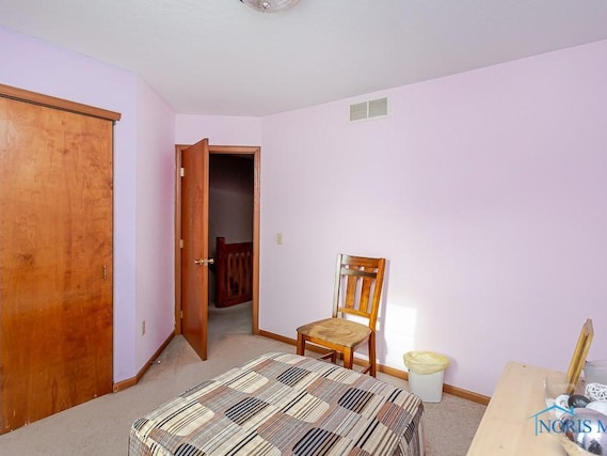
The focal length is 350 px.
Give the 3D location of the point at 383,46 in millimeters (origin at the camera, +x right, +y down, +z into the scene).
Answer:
(488, -1106, 2100)

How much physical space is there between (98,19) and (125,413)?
2368 mm

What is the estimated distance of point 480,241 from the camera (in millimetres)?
2408

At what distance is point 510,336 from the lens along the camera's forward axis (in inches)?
90.9

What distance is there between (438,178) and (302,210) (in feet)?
4.29

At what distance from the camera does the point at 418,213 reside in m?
2.67

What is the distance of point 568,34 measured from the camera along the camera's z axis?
6.29 feet

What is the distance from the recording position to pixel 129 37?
2.03 meters

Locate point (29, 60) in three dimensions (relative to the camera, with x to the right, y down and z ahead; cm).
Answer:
(-163, -100, 206)

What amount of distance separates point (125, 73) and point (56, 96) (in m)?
0.52

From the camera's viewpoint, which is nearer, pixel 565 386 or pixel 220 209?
pixel 565 386

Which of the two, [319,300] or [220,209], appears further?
[220,209]

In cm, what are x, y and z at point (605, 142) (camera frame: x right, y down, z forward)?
(176, -50, 199)

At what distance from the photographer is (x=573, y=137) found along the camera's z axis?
2079mm

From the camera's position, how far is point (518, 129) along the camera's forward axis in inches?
88.4

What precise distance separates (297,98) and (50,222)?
208 cm

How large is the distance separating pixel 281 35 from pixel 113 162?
4.83 ft

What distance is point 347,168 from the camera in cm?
304

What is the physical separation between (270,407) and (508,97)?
7.72 feet

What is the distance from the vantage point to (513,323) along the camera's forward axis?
2.30 meters

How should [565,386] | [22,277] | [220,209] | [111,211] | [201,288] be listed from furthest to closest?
[220,209]
[201,288]
[111,211]
[22,277]
[565,386]

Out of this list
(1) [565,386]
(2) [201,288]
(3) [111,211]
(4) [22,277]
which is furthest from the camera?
(2) [201,288]

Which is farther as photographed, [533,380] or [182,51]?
[182,51]
